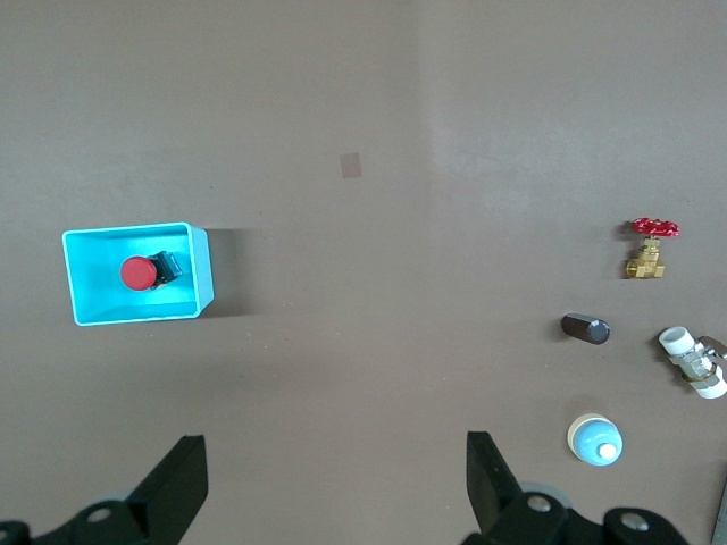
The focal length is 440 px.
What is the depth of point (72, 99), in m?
0.535
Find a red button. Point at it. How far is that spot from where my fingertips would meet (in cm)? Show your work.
Where the fingertips would meet: pixel (339, 443), depth ≈ 16.4 cm
Red button: pixel (138, 269), depth ≈ 48.3 cm
Forward = object depth − fingertip depth = 48.3 − 16.4 = 31.9 cm
Right of the fingertips ≈ -24.2 cm
Down from the fingertips ≈ -7.1 cm
Distance = √(forward² + right² + down²) = √(31.9² + (-24.2)² + (-7.1)²) = 40.7 cm
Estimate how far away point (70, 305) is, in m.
0.565
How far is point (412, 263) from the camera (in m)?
0.561
